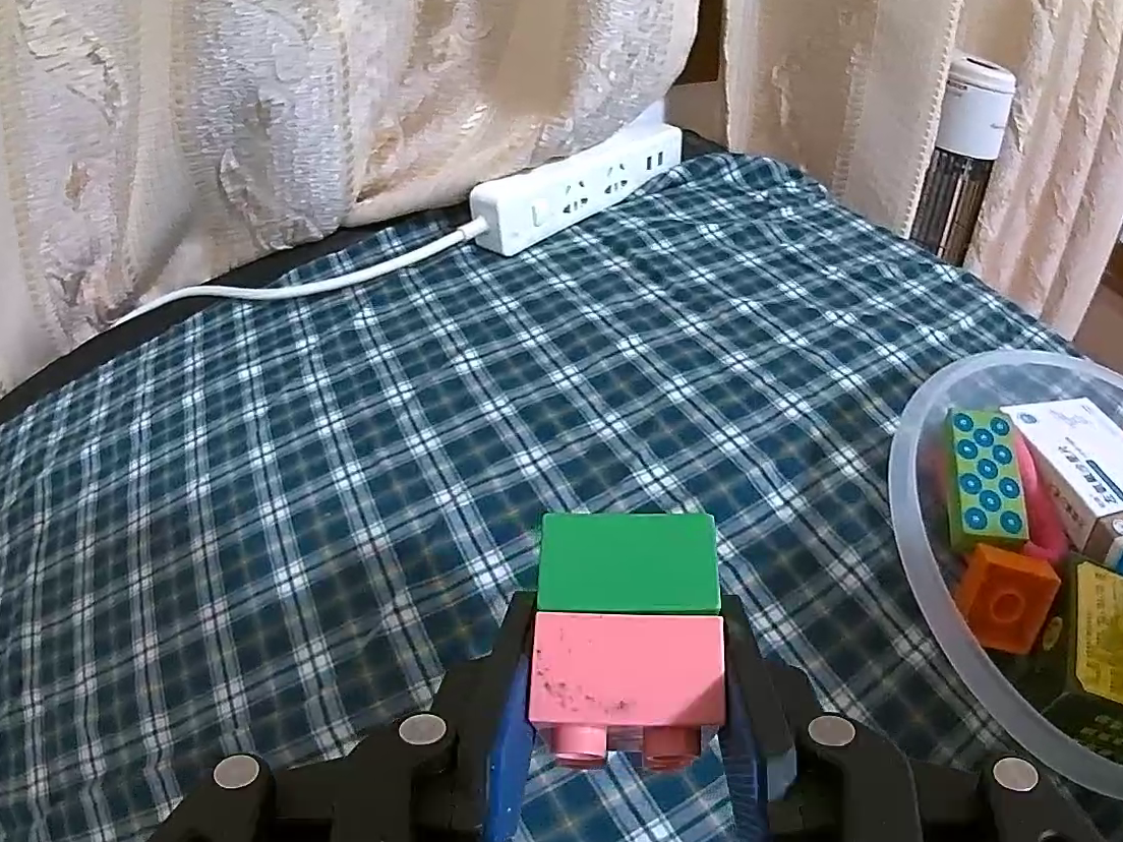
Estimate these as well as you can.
- If this photo were converted to a disparity image with closer points shown lighter, which would be lighter, the white power strip at (521,209) or the green brick at (600,563)?
- The green brick
- If a grayscale depth render shows close things white and distant things black, which would be whiter, the white power strip at (521,209) or the green brick at (600,563)?
- The green brick
- Splitting the image down the middle, would the left piece hold more or less of the blue plaid cloth at (250,536) than the right piece?
- More
- Suppose two grippers wait at opposite side edges of the image. Which one, right or left, has the longer reach to the blue plaid cloth at (250,536)?
- Right
